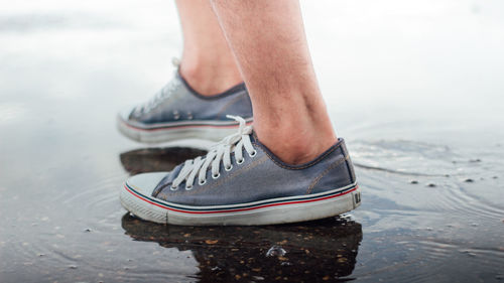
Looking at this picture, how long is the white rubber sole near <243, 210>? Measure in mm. 278
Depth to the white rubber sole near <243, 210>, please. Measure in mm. 1087
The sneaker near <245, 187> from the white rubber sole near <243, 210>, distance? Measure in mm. 28
